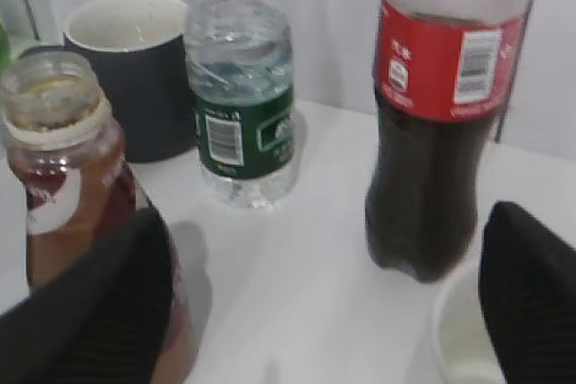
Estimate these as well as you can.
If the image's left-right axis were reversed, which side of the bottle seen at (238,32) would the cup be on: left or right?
right

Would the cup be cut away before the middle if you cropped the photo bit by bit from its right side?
no

